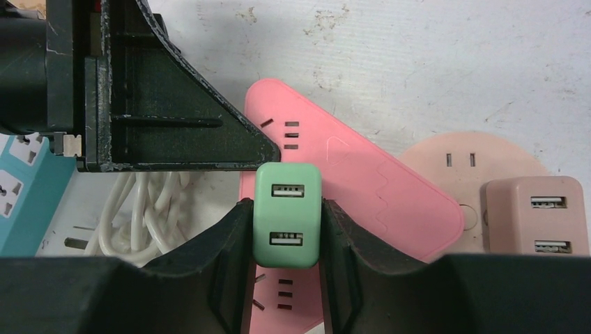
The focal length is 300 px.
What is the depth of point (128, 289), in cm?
3.9
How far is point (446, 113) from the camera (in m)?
0.21
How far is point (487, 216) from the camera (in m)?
0.17
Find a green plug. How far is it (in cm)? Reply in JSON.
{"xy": [288, 187], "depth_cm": 11.6}
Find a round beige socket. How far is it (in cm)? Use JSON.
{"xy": [461, 159], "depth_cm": 18.5}
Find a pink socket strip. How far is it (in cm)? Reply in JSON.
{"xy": [401, 208], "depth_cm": 14.8}
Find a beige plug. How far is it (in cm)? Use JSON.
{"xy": [536, 220], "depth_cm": 13.8}
